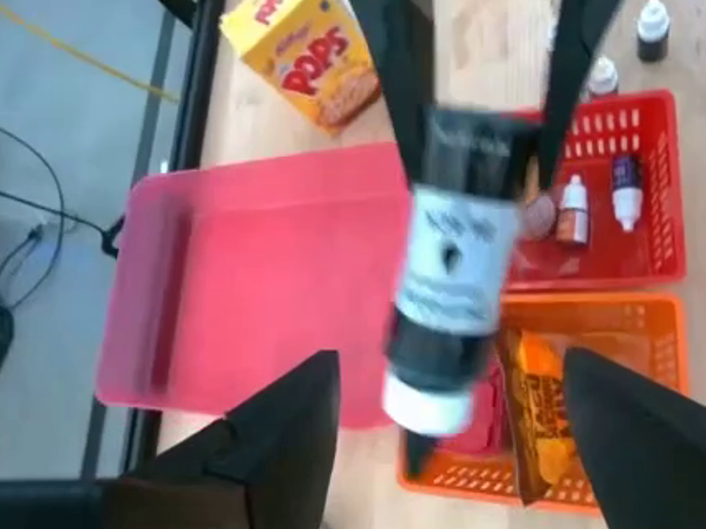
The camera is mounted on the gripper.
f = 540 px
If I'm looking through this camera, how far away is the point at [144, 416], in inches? Roughly 18.1 in from the viewpoint.
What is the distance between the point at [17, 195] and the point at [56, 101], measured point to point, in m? My estimate is 0.413 m.
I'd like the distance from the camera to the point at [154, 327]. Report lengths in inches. Depth: 18.4 in.
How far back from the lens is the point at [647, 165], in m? 0.316 m from the camera.
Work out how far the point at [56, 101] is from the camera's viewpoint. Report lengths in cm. The point at [56, 101] sits about 228.5 cm away.
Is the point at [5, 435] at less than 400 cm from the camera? yes
